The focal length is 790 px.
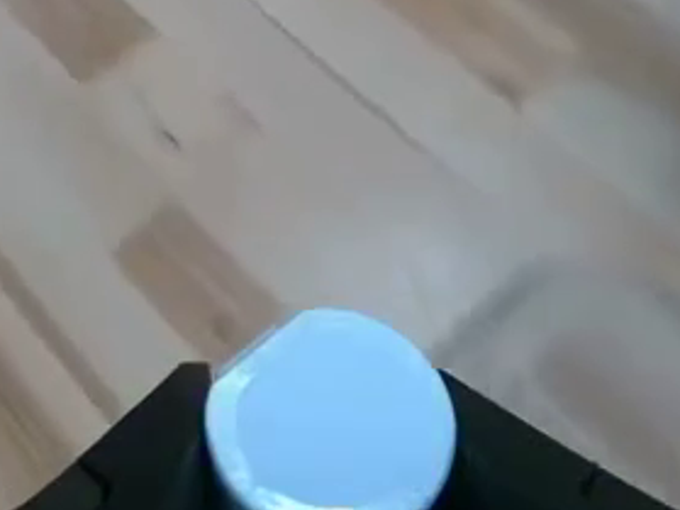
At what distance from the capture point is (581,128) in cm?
36.1

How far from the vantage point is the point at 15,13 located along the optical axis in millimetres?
374

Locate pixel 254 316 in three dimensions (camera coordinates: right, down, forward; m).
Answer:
(-0.035, 0.025, 0.322)

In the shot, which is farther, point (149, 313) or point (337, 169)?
point (337, 169)

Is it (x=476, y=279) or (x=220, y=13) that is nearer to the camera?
(x=476, y=279)

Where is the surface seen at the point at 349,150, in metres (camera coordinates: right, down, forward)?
(0.003, -0.046, 0.352)

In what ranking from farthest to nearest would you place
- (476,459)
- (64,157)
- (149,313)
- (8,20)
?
(8,20), (64,157), (149,313), (476,459)

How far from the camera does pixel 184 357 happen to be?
12.35 inches

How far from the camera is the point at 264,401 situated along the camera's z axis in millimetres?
84

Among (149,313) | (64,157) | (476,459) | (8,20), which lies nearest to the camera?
(476,459)

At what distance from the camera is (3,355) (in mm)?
310

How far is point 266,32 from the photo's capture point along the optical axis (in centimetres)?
37.4

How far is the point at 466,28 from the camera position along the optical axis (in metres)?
0.379

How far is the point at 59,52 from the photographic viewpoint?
366 mm

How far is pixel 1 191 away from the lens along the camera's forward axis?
0.337 m

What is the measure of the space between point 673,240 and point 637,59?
3.45 inches

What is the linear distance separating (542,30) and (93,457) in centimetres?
34.8

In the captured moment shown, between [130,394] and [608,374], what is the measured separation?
0.186 metres

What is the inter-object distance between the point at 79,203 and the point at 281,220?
8.9cm

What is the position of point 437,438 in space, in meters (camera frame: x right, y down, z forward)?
(0.010, 0.020, 0.086)

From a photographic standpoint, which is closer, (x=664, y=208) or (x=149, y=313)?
(x=149, y=313)

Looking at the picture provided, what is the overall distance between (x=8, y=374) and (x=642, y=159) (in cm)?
28.0

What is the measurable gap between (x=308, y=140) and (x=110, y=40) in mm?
109
